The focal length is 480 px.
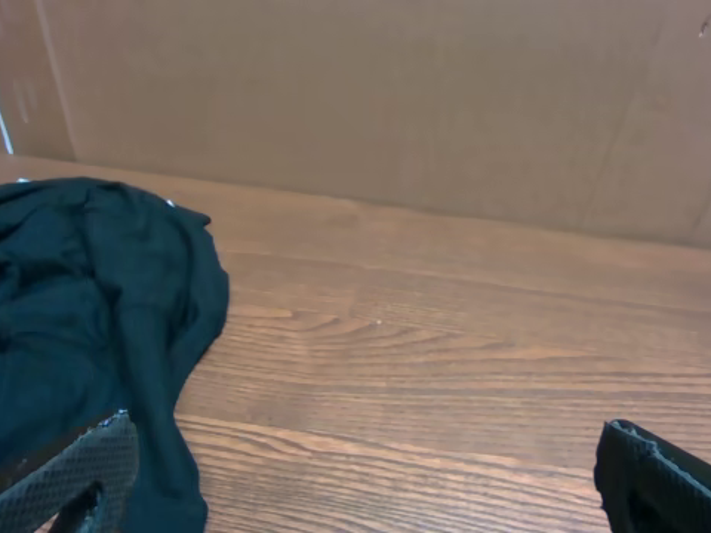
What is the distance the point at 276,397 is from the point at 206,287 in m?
0.11

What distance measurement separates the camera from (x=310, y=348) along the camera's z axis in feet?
1.21

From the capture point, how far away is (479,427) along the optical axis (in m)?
0.32

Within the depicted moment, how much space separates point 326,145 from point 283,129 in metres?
0.06

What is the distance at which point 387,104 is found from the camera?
0.55m

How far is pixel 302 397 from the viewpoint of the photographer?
0.32 m

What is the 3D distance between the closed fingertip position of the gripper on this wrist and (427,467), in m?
0.21

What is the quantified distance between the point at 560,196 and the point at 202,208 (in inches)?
17.07

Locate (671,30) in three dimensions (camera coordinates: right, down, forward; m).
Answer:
(0.322, -0.241, 0.476)

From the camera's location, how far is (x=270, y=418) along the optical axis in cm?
30.6

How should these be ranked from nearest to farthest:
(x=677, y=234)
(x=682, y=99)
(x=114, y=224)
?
(x=114, y=224)
(x=682, y=99)
(x=677, y=234)

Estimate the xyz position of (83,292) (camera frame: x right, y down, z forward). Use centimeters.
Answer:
(-19.3, 1.8, 34.5)

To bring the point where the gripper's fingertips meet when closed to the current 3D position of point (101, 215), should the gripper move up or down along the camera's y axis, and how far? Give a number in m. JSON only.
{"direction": "up", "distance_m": 0.079}

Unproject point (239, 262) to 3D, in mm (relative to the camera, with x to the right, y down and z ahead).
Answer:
(-112, -4, 466)

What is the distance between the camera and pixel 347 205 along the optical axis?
0.61 m

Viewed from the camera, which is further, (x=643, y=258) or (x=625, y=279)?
(x=643, y=258)

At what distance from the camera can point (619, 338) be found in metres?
0.41

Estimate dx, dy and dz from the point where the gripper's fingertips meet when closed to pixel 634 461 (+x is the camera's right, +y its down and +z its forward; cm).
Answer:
(4.6, -0.1, -1.5)

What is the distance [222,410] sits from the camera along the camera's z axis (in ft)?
1.01

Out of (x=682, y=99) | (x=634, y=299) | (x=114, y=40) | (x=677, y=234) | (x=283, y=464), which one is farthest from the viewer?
(x=677, y=234)

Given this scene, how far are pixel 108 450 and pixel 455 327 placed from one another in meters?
0.35

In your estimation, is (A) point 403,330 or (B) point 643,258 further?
(B) point 643,258

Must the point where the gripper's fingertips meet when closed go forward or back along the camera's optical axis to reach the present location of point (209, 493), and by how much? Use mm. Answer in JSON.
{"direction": "forward", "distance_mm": 163}

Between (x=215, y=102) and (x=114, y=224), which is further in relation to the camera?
(x=215, y=102)

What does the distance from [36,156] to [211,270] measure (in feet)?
1.35

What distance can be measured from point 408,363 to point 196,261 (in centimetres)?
20.4

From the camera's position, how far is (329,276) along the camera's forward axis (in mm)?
460
